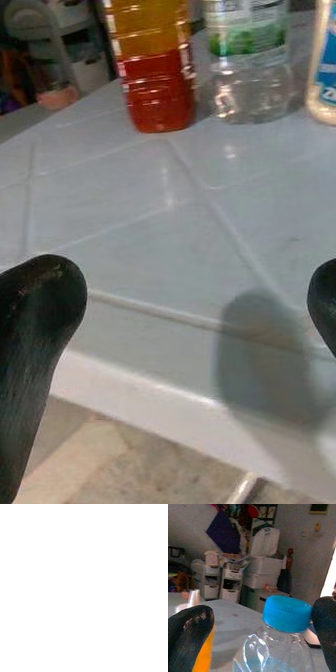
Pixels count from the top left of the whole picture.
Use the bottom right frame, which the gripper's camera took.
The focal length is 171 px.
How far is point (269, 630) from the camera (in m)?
0.107
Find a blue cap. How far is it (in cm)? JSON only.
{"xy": [286, 614], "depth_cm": 9.7}
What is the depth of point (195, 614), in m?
0.082
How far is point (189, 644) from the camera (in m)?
0.073
